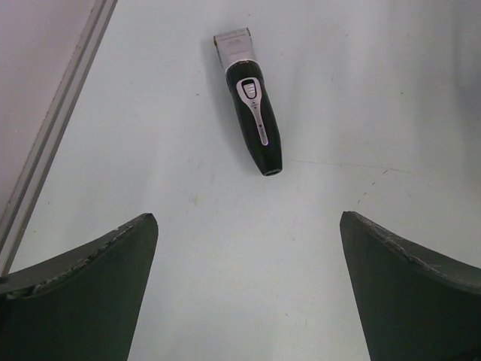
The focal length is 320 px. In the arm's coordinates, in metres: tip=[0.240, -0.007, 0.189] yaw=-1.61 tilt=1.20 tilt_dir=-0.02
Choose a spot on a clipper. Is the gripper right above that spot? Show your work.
Clipper: at (234, 44)
Where the gripper would land: (258, 258)
Gap right in the picture: about -0.025 m
Gap up in the picture: about 0.233 m
Picture right, in the arm's axes = (cos(yaw), sin(yaw)) = (cos(-1.61), sin(-1.61)) = (-0.039, -0.999)
Picture up, in the arm's axes = (-sin(yaw), cos(yaw)) = (0.999, -0.039)
Move = gap right * picture right + gap up * picture up = -0.025 * (-0.039, -0.999) + 0.233 * (0.999, -0.039) = (0.234, 0.016) m
Goal = tip + move = (0.240, -0.007) + (0.234, 0.016) = (0.474, 0.009) m
Length of the move = sqrt(0.234^2 + 0.016^2) = 0.235 m
Lined up (within 0.02 m)? 0.235 >= 0.02, so no
